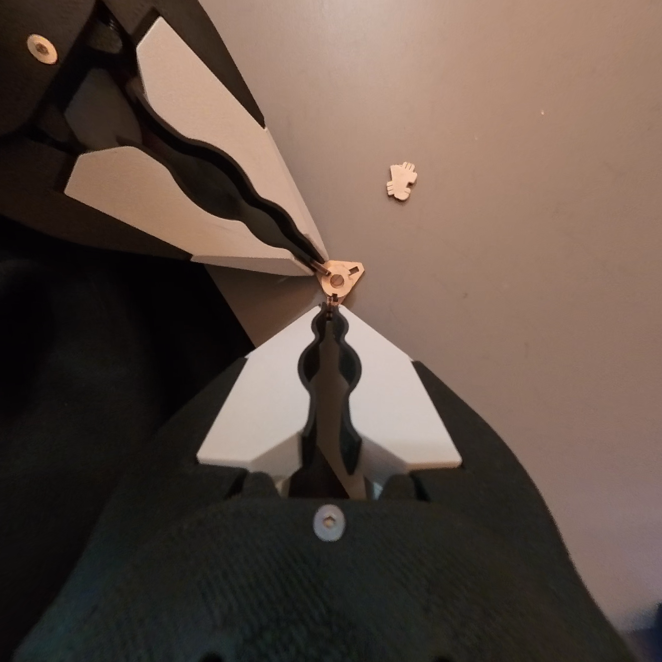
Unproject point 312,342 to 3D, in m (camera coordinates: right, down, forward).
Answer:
(-0.007, 0.004, 0.102)

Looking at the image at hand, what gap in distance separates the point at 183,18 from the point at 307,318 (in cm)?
10.6

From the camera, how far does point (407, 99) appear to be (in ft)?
0.444

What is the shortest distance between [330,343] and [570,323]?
0.430 ft

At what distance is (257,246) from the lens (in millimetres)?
124

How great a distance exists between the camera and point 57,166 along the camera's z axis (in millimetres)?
85

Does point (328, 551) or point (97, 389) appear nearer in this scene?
point (328, 551)

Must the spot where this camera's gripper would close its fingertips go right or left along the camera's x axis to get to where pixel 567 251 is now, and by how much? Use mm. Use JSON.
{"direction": "right", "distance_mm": 119}

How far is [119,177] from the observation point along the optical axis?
0.093 meters

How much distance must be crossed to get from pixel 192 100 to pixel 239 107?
0.016m

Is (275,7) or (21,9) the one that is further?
(275,7)

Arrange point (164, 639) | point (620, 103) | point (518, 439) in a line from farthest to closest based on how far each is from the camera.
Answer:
point (518, 439)
point (620, 103)
point (164, 639)

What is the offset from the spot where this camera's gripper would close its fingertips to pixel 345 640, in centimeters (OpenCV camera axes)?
(0.2, 5.7, -11.5)

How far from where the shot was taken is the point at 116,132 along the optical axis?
108 millimetres

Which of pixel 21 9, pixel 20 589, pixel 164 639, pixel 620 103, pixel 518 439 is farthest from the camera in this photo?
pixel 518 439

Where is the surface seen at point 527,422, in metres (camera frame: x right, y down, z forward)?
(0.117, 0.054, 0.166)

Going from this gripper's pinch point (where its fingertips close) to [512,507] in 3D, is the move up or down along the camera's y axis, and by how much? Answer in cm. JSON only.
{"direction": "down", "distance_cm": 5.0}

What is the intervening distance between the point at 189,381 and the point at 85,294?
0.240 ft

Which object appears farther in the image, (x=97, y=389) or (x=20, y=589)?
(x=97, y=389)

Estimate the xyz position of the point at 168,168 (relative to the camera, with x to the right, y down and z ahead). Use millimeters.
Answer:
(-58, -58, 100)

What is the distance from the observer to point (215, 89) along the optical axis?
98mm

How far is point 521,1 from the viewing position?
0.120 m

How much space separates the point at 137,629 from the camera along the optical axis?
1.53 inches

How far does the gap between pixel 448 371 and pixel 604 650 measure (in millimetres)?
131

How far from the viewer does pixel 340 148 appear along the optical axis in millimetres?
146

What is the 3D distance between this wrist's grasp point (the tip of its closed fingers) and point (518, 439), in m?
0.140

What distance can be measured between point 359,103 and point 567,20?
91mm
